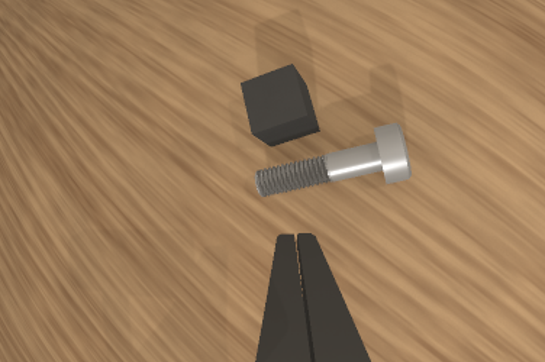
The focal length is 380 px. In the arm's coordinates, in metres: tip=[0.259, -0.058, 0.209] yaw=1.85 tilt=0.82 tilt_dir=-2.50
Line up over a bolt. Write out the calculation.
Bolt: at (342, 164)
Going straight down, the gripper lands at: (347, 236)
Offset right in the picture ≈ 0.002 m
Offset up in the picture ≈ 0.037 m
Picture right, in the arm's axes = (cos(yaw), sin(yaw)) = (cos(1.85), sin(1.85)) = (-0.276, 0.961)
Picture up, in the arm's axes = (-sin(yaw), cos(yaw)) = (-0.961, -0.276)
Move = offset right × picture right + offset up × picture up = 0.002 × (-0.276, 0.961) + 0.037 × (-0.961, -0.276) = (-0.036, -0.008) m
Goal = tip + move = (0.259, -0.058) + (-0.036, -0.008) = (0.223, -0.066) m
Length of the move = √((-0.036)² + (-0.008)²) = 0.037 m
Lined up before moving (within 0.02 m)? 0.037 ≥ 0.02, so no
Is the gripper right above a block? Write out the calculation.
Block: at (279, 106)
Going straight down, the gripper lands at: (347, 236)
Offset right in the picture ≈ -0.028 m
Offset up in the picture ≈ 0.068 m
Picture right, in the arm's axes = (cos(yaw), sin(yaw)) = (cos(1.85), sin(1.85)) = (-0.276, 0.961)
Picture up, in the arm's axes = (-sin(yaw), cos(yaw)) = (-0.961, -0.276)
Move = offset right × picture right + offset up × picture up = -0.028 × (-0.276, 0.961) + 0.068 × (-0.961, -0.276) = (-0.058, -0.046) m
Goal = tip + move = (0.259, -0.058) + (-0.058, -0.046) = (0.201, -0.104) m
Length of the move = √((-0.058)² + (-0.046)²) = 0.074 m
Lined up (within 0.02 m)? 0.074 ≥ 0.02, so no
